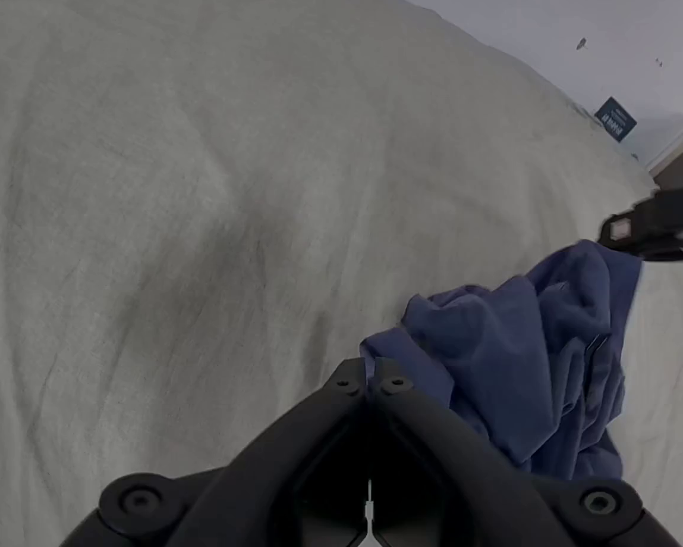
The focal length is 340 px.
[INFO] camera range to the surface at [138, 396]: 15.7 centimeters
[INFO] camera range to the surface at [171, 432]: 15.7 centimeters
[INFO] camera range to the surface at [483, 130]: 41.5 centimeters
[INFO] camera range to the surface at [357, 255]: 24.6 centimeters
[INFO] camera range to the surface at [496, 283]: 29.1 centimeters
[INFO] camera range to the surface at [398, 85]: 37.7 centimeters
